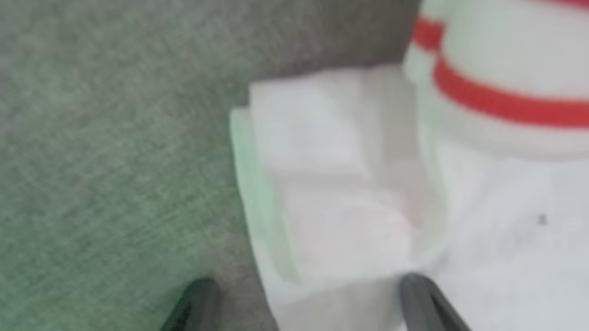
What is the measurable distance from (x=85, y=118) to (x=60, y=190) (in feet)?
0.040

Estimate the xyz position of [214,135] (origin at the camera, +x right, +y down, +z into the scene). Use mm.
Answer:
(-14, -5, 83)

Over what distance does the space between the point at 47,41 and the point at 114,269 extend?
0.122 ft

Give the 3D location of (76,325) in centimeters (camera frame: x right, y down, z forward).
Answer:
(-3.8, 2.8, 7.9)

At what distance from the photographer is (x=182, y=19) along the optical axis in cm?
7.8

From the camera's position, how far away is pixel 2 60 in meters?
0.073

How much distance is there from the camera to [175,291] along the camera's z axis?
8.4cm

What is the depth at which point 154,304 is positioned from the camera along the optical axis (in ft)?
0.274

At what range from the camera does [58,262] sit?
0.253 feet

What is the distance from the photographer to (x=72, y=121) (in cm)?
7.6

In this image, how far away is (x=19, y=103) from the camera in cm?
7.4

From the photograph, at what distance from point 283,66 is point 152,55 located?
2.2cm

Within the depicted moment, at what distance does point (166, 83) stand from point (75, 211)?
0.026 m

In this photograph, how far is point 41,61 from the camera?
7.4 cm

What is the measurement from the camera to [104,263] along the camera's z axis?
79 millimetres

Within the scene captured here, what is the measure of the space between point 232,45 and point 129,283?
0.044m

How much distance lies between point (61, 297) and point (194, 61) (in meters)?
0.045

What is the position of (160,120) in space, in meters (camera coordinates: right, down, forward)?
(-0.022, -0.007, 0.079)
